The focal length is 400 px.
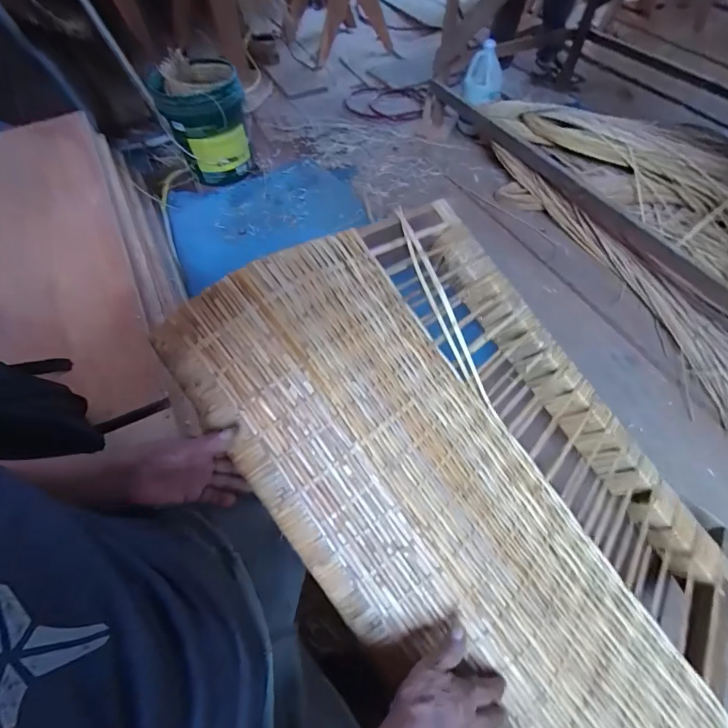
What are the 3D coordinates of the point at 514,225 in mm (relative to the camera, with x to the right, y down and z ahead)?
(532, -490, 1424)

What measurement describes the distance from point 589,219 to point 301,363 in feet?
4.082

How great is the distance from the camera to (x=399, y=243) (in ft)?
2.107

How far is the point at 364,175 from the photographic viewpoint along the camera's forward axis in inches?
63.25

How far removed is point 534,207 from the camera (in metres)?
1.404

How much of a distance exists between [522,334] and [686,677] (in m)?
0.536

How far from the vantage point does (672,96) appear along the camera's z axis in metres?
1.691

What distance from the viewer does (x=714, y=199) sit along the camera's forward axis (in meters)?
1.201

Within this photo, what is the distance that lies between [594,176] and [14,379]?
5.305 ft

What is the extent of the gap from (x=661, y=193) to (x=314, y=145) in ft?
4.351

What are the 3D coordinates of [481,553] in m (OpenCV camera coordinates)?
(0.139, 0.225, 0.478)

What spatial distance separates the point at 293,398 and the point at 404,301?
227mm

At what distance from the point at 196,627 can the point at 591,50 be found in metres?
2.600

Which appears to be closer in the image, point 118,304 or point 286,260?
point 286,260

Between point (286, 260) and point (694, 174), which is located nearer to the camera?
point (286, 260)

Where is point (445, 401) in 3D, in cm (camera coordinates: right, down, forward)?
(11.1, 5.1, 54.9)

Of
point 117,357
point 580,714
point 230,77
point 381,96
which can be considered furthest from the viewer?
point 381,96

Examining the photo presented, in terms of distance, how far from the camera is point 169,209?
1346mm

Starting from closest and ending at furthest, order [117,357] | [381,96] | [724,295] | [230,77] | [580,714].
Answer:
[580,714] → [117,357] → [724,295] → [230,77] → [381,96]

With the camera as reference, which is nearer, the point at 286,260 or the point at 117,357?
the point at 286,260

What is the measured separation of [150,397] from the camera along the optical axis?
69.6 centimetres

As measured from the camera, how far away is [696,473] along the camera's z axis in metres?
0.884

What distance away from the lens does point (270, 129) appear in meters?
1.833
